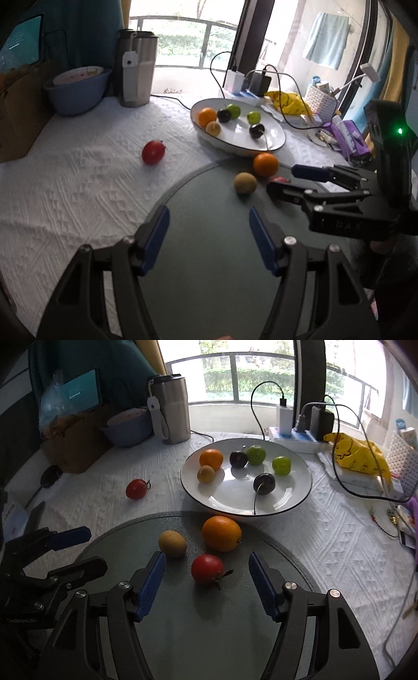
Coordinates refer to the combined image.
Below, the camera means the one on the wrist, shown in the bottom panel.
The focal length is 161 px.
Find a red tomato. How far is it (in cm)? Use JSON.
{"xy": [208, 568], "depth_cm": 12.1}
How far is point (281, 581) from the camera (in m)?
0.08
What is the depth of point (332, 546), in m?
0.14
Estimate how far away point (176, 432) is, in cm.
32.4
